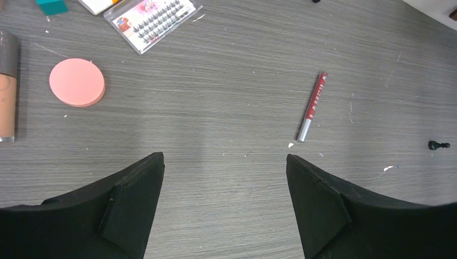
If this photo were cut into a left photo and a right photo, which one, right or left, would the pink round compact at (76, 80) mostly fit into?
Left
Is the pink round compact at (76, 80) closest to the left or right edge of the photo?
Left
